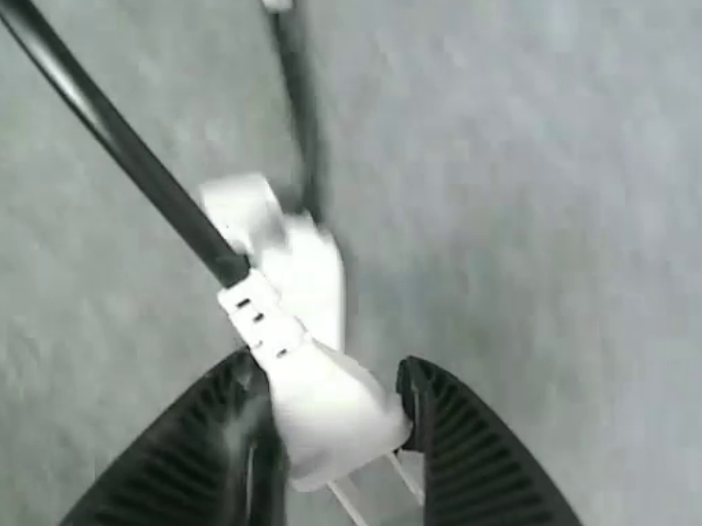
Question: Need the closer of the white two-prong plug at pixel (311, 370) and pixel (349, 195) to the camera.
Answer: Should be the white two-prong plug at pixel (311, 370).

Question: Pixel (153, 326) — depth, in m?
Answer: Maybe 0.244 metres.

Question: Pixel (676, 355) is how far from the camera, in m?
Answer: Depth: 0.322 metres.

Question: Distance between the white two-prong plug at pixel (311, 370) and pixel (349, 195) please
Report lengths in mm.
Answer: Around 139 millimetres.

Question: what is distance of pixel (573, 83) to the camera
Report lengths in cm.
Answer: It's roughly 25.2 centimetres from the lens.

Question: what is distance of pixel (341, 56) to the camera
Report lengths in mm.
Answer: About 226 millimetres from the camera.

